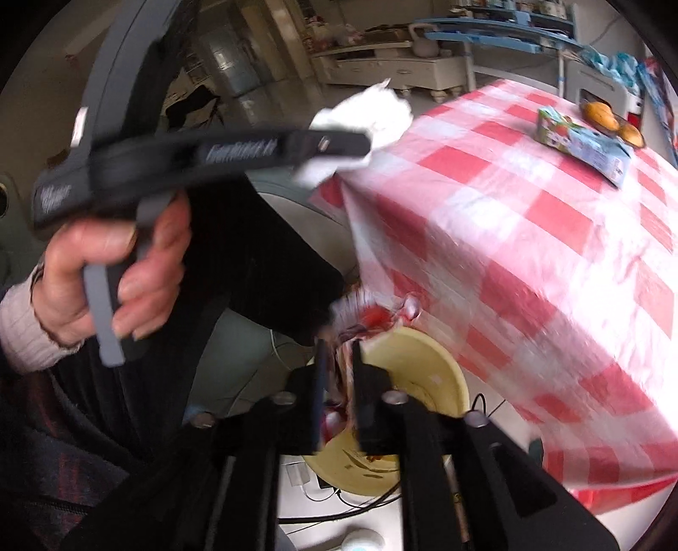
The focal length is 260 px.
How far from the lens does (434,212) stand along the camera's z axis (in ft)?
0.581

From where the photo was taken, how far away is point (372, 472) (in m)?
0.301

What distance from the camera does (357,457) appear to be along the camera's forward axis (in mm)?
359

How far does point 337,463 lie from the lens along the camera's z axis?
287 millimetres

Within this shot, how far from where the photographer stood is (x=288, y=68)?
119.09 inches

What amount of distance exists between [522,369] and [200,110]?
9.024ft

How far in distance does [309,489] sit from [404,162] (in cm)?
56.4

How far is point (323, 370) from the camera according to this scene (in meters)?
0.100

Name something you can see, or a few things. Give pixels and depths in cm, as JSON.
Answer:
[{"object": "yellow bin", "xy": [424, 360], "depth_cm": 33.5}, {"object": "paper towel", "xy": [369, 115], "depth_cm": 12.7}]

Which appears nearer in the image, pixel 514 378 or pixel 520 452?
pixel 520 452

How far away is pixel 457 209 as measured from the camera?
0.568 ft

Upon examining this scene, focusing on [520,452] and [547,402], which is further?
[547,402]

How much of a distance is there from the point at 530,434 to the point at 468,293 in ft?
1.420

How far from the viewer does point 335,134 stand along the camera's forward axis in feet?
0.376

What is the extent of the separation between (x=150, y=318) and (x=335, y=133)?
137 millimetres

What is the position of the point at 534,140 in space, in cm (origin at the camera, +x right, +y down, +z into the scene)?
(22.6, -16.7, 20.2)

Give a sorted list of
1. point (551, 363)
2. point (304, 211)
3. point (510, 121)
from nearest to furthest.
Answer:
point (551, 363)
point (510, 121)
point (304, 211)

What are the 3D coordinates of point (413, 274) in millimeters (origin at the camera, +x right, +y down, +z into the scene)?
(73, -10, 249)
